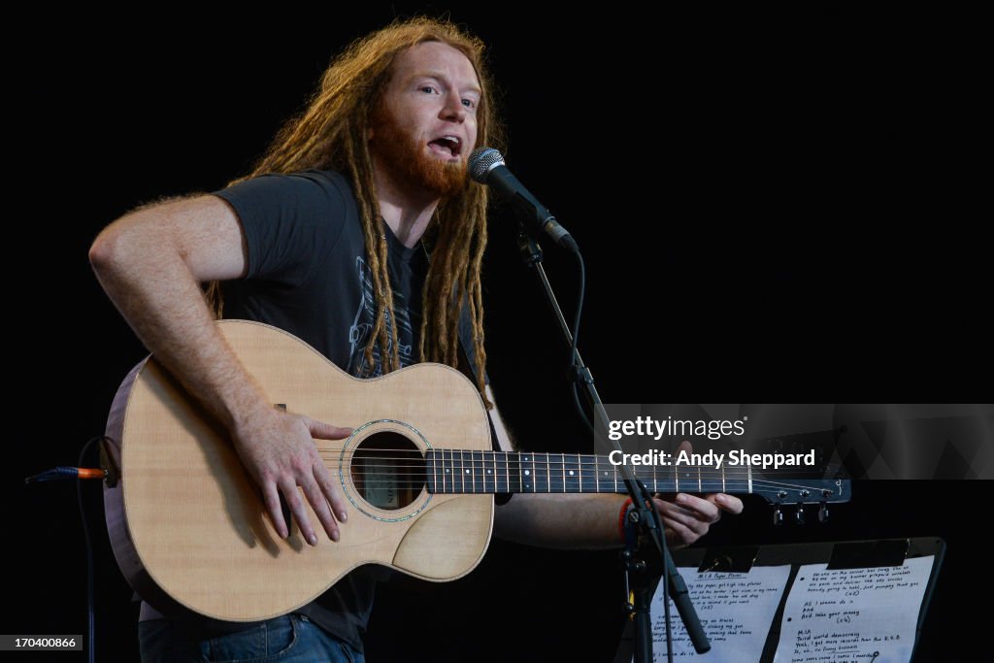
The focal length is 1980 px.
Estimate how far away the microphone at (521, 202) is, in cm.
442.2
